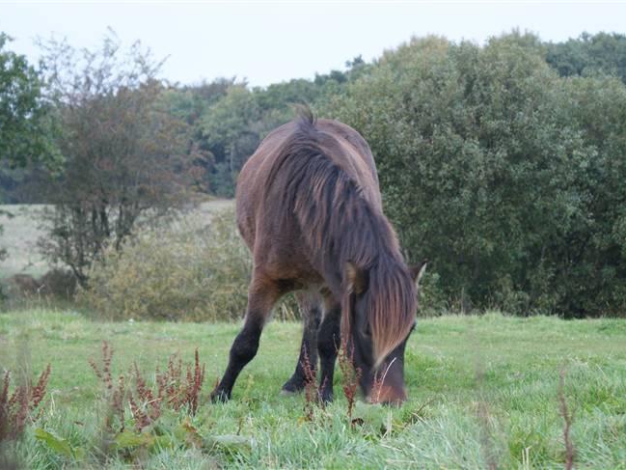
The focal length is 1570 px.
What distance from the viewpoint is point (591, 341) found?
2179 centimetres

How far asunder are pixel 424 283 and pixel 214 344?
87.5 feet

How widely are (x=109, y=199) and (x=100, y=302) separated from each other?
20456 millimetres

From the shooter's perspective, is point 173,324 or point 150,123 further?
point 150,123

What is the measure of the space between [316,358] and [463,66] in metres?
37.0

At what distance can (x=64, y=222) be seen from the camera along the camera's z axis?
6756cm

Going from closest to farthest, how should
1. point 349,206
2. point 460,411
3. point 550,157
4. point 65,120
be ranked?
point 460,411, point 349,206, point 550,157, point 65,120

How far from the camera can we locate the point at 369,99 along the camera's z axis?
53584mm

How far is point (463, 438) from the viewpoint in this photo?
20.2 ft

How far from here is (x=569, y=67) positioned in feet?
225

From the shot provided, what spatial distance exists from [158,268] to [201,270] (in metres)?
1.24

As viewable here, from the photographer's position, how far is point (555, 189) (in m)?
48.8

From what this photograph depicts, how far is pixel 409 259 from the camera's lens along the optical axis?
52.8 meters

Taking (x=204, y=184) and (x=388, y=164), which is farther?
(x=204, y=184)

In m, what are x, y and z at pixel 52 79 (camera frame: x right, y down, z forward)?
(-10.86, -6.48, 65.62)

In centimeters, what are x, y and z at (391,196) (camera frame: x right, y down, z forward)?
(245, -121, 4933)

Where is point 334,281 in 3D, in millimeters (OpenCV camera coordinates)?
(162, 353, 11976)

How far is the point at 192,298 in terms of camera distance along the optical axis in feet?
139

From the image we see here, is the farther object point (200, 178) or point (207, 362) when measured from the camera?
point (200, 178)

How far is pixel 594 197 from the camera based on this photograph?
5151cm

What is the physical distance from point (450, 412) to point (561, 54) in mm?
64442

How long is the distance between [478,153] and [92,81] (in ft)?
83.4

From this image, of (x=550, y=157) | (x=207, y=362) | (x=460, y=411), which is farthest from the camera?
(x=550, y=157)
